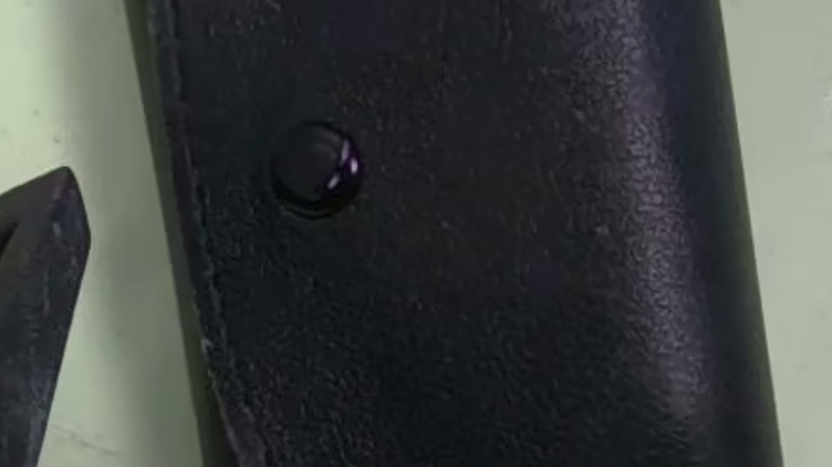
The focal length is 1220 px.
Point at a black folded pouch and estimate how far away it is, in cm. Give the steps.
Pixel: (464, 191)
Edges: (177, 261), (740, 166)
Size in the image = √((740 - 177)² + (261 - 166)²) = 571 px
True size ≈ 6.4 cm
Distance from the camera = focal length · true size / size in the image = 1220 · 6.4 / 571 = 13.7 cm
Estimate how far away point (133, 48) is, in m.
0.16
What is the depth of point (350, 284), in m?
0.13
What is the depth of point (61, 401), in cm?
16.2
